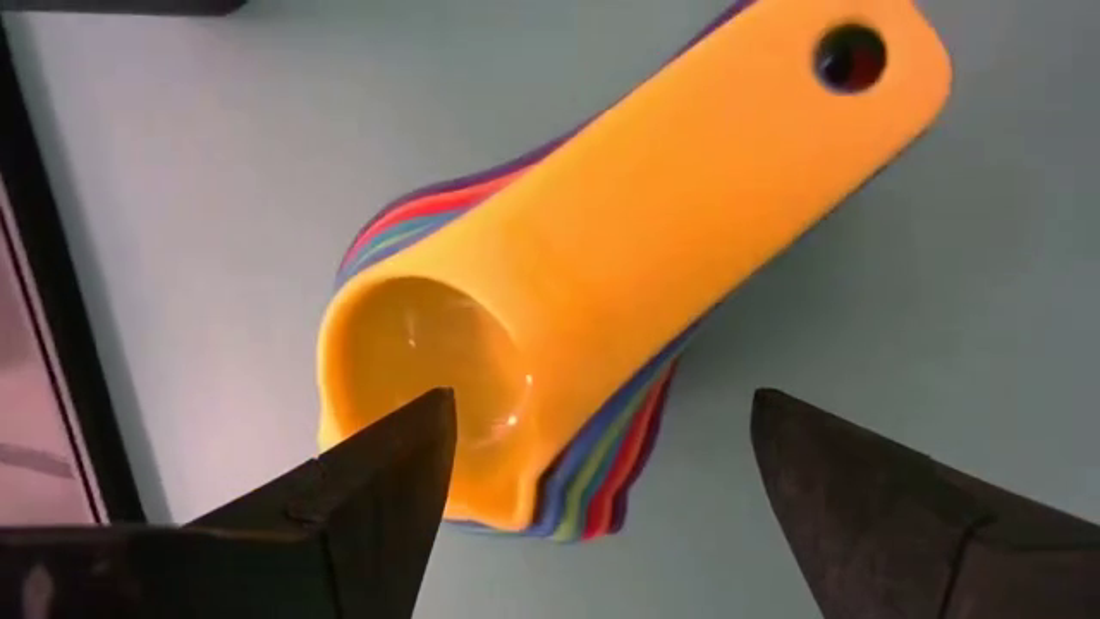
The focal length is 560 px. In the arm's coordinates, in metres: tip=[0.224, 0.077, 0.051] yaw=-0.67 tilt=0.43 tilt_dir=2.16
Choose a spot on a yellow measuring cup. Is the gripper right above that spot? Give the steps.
Yellow measuring cup: at (521, 310)
Going straight down, the gripper lands at: (606, 412)
Offset right in the image ≈ -0.006 m
Offset up in the image ≈ 0.024 m
Image right, in the arm's axes = (cos(yaw), sin(yaw)) = (cos(-0.67), sin(-0.67)) = (0.784, -0.621)
Image up, in the arm's axes = (-sin(yaw), cos(yaw)) = (0.621, 0.784)
Move = offset right · image right + offset up · image up = -0.006 · (0.784, -0.621) + 0.024 · (0.621, 0.784) = (0.010, 0.023) m
New position = tip + move = (0.224, 0.077) + (0.010, 0.023) = (0.234, 0.100) m
Distance to move = √(0.010² + 0.023²) = 0.025 m
Lined up (within 0.02 m)? 0.025 ≥ 0.02, so no
